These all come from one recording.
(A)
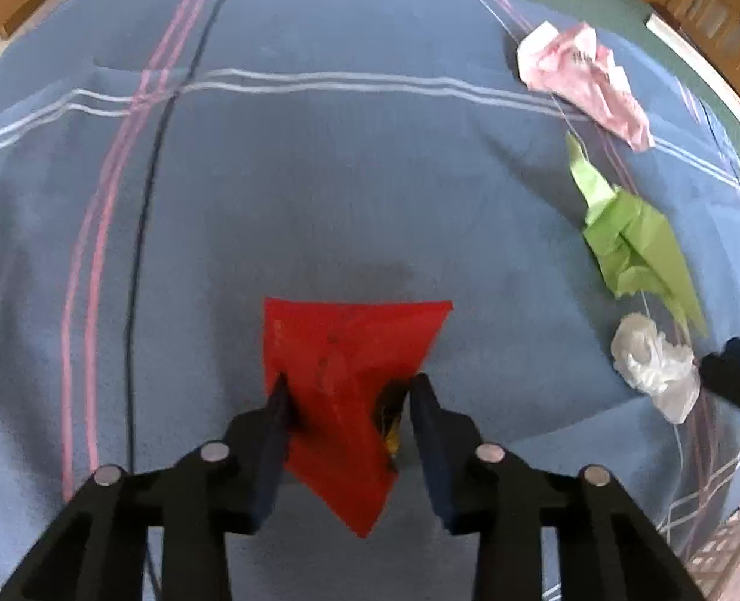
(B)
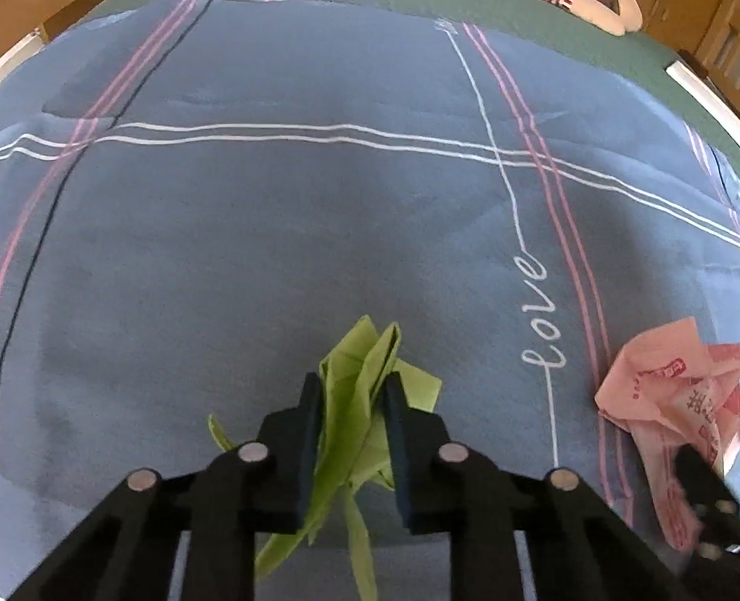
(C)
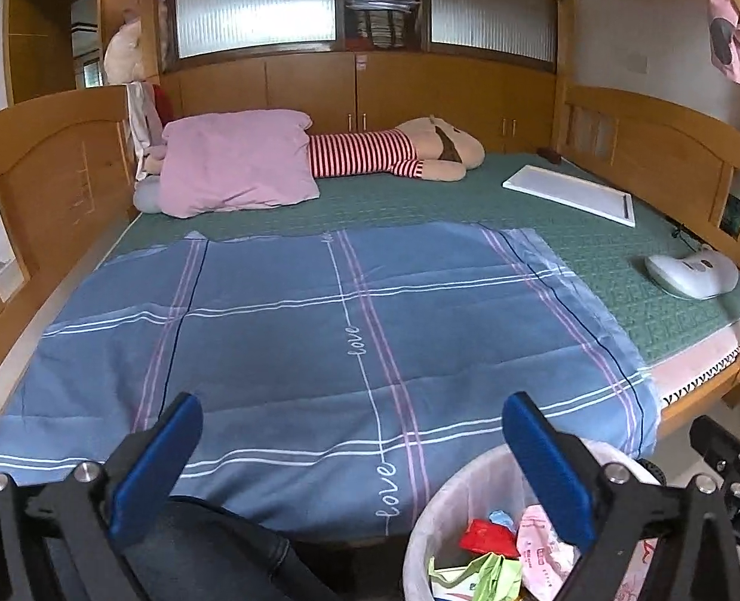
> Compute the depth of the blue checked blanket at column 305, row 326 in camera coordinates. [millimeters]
579
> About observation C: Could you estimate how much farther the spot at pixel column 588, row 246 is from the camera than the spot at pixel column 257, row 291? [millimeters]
177
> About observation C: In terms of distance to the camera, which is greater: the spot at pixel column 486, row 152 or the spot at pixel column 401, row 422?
spot at pixel column 486, row 152
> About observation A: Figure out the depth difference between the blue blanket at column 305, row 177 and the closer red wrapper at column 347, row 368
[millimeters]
70
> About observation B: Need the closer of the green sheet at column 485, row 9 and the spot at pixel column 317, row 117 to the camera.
spot at pixel column 317, row 117
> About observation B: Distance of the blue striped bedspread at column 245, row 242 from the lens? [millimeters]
169
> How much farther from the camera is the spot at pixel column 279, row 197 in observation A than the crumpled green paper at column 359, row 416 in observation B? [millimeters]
52
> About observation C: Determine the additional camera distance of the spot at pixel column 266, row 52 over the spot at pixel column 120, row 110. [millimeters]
393
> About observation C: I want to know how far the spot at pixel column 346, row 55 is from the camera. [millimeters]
1317
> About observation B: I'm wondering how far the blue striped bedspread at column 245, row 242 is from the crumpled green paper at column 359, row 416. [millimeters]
103
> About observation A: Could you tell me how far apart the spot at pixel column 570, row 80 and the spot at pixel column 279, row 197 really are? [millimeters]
257
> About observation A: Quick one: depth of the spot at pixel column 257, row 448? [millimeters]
79
